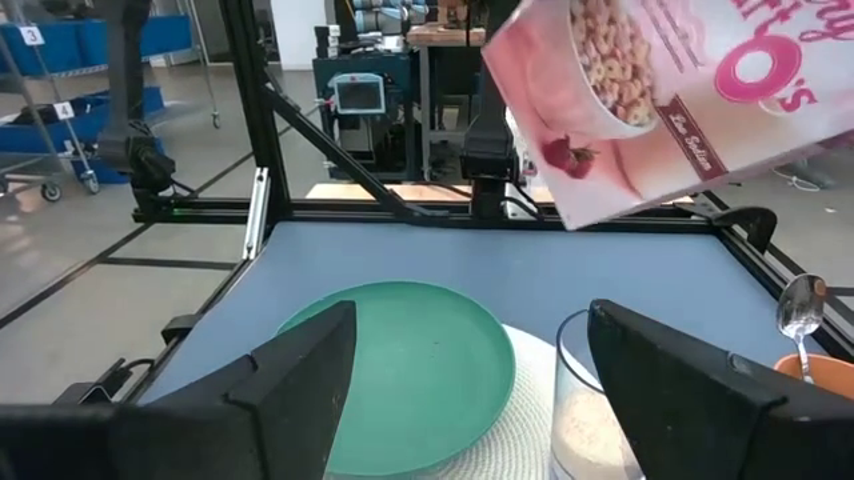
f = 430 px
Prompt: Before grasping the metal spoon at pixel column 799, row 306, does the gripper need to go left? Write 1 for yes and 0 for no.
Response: 0

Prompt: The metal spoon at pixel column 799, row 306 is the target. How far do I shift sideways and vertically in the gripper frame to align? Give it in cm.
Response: It's 26.3 centimeters right and 9.9 centimeters down.

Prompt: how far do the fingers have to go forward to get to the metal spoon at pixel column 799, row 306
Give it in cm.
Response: Looks like 17.8 centimeters.

